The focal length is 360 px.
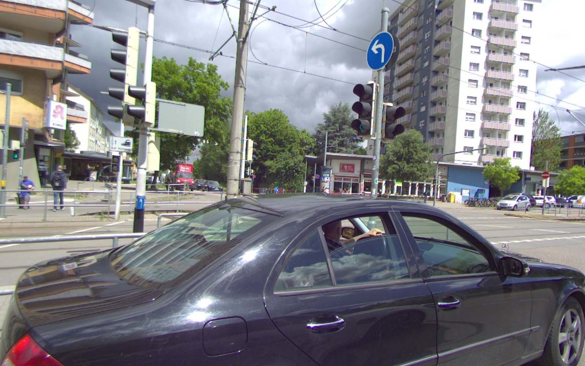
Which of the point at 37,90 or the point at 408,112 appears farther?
the point at 408,112

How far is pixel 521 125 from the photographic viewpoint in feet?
210

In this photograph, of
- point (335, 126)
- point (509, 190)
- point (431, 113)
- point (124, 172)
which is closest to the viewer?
point (124, 172)

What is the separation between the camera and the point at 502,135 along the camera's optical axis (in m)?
64.0

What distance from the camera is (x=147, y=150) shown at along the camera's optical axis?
224 inches

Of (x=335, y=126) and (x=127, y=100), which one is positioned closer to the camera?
(x=127, y=100)

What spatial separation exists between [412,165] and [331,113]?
37.3 m

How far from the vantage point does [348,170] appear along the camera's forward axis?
57001 mm

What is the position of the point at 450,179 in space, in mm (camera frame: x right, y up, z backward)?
(25335, 555, -58190)

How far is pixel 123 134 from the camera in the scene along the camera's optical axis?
1213 cm

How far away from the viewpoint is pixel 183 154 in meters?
27.0

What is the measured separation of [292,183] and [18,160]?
42.1 meters

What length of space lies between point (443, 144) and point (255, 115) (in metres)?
33.7

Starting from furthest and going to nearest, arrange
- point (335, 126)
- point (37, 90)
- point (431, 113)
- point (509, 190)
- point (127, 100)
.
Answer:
point (335, 126) > point (431, 113) > point (509, 190) > point (37, 90) > point (127, 100)

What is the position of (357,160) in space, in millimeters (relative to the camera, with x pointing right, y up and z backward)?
(10208, 3414, -56848)

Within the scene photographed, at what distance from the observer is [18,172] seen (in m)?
17.7

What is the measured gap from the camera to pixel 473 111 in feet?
205

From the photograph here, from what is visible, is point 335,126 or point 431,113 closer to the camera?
point 431,113

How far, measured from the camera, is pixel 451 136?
6268 centimetres

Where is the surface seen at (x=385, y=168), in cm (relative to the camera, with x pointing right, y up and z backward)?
(1239, 180, -4830)

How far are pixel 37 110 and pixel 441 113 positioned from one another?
2449 inches

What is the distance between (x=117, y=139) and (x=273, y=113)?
5042 centimetres

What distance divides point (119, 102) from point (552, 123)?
3794 inches
